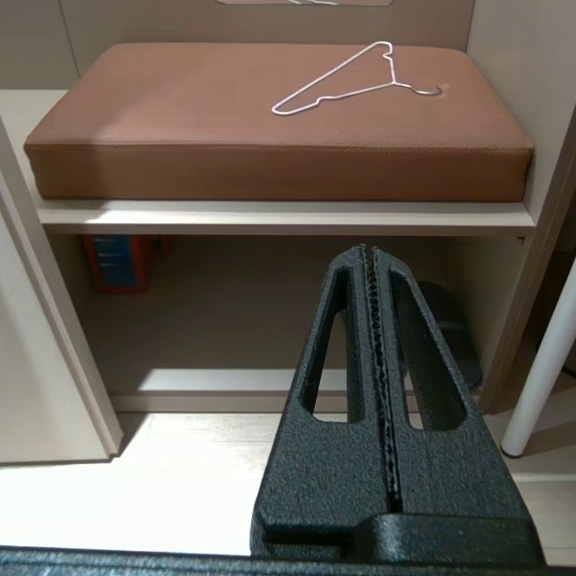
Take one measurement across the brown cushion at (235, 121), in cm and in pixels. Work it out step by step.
True size ≈ 65.6 cm
Edges: (42, 120), (516, 123)
Size in pixels = √((516 - 42)² + (123 - 120)²) = 474 px
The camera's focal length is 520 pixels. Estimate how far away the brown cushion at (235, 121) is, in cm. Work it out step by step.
Depth = focal length · true size / size in pixels = 520 · 65.6 / 474 = 72.0 cm
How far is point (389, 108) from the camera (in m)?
0.747
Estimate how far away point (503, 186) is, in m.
0.714
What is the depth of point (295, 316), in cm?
107.0
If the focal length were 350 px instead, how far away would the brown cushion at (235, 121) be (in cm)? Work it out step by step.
Depth = focal length · true size / size in pixels = 350 · 65.6 / 474 = 48.4 cm
